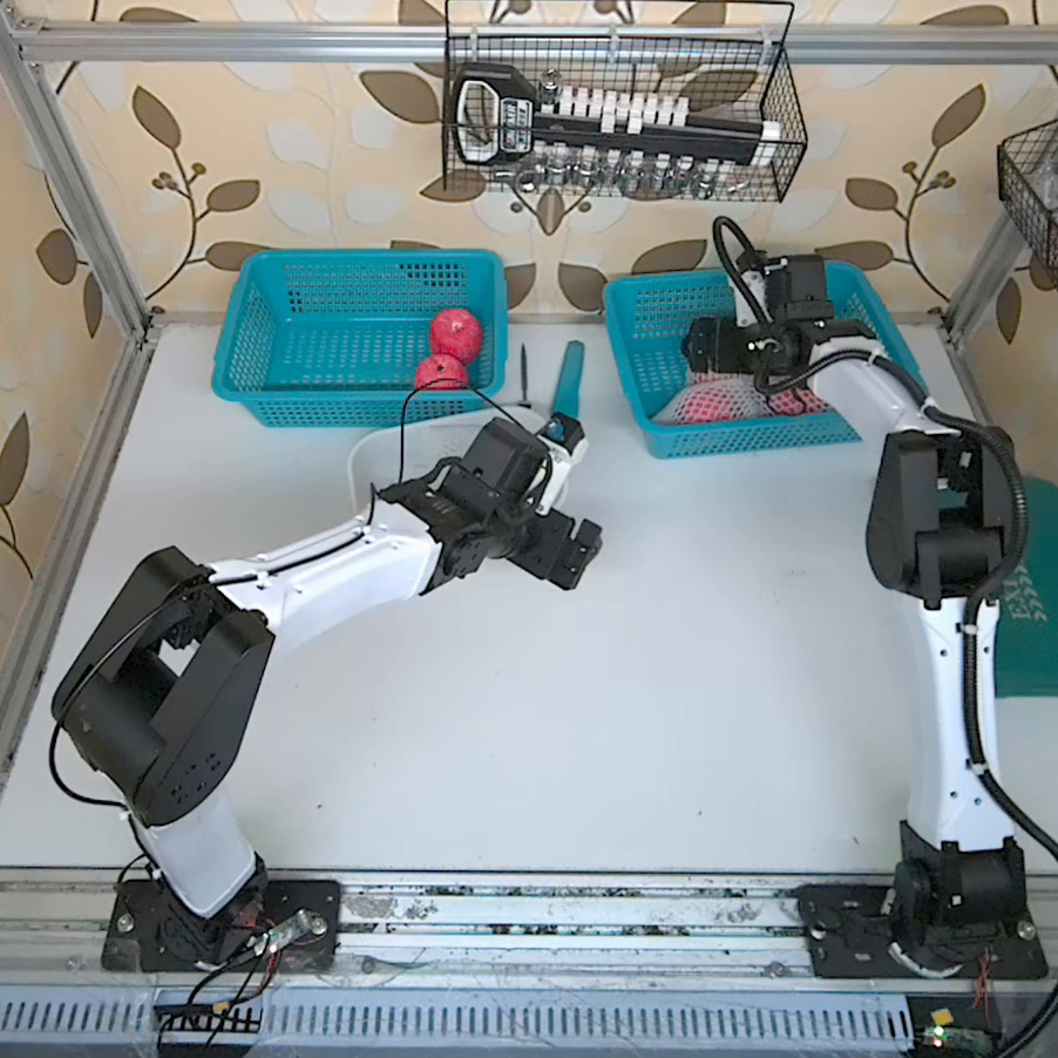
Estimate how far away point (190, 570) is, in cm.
50.5
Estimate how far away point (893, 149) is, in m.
1.06
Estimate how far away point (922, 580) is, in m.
0.66
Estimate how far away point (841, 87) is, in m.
0.99
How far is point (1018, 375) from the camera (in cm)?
115.7
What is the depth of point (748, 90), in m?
0.98
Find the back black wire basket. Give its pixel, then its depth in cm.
(592, 100), 82.8 cm
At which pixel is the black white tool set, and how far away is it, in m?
(501, 114), 0.851 m
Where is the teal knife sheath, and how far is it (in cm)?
(572, 373), 117.2 cm
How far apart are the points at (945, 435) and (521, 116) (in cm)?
48.3
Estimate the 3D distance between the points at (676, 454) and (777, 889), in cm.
47.1
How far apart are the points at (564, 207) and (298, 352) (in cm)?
41.4
